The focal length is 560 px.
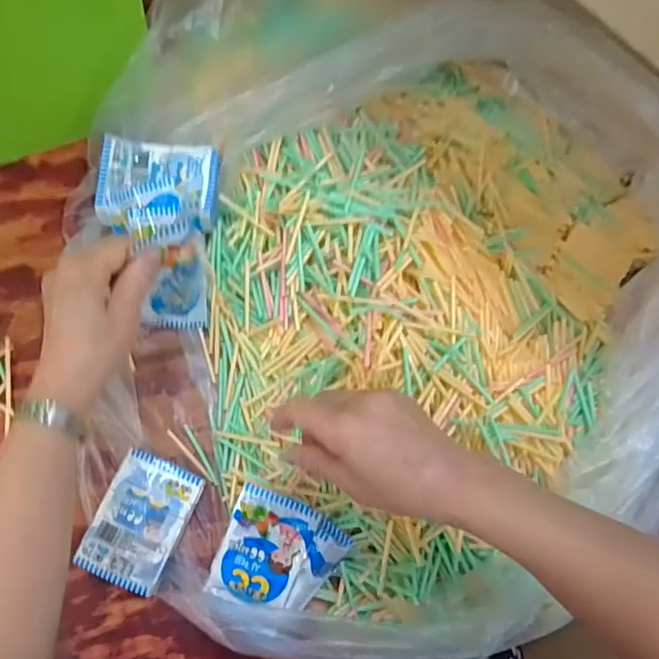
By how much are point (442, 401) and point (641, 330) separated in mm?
166

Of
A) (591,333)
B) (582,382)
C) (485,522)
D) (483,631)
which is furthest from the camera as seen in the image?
(591,333)

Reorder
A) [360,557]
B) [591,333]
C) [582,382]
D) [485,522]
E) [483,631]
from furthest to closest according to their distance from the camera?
[591,333] > [582,382] > [360,557] > [483,631] > [485,522]

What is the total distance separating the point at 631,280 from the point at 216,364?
0.39 meters

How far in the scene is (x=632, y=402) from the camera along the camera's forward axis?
445mm

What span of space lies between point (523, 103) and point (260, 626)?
51.2 centimetres

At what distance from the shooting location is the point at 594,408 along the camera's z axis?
483 millimetres

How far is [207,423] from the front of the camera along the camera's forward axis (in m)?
0.49

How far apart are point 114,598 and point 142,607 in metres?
0.03

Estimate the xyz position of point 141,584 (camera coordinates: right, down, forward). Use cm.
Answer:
(-15.2, 20.5, 41.8)

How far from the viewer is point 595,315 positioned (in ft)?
1.82

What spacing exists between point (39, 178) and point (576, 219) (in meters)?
0.50

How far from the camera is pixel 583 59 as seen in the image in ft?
1.59

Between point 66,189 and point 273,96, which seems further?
point 66,189

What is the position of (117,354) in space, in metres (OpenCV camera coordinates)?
(-0.142, 0.017, 0.369)

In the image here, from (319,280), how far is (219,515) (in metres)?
0.22

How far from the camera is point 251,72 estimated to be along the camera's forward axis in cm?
56.1

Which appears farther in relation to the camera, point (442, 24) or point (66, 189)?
point (66, 189)

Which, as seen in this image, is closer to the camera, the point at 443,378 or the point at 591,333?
the point at 443,378

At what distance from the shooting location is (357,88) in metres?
0.48

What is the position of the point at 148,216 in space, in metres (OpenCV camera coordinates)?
(-0.157, -0.094, 0.498)

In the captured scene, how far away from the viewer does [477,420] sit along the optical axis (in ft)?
1.47

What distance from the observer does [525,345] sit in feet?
1.68
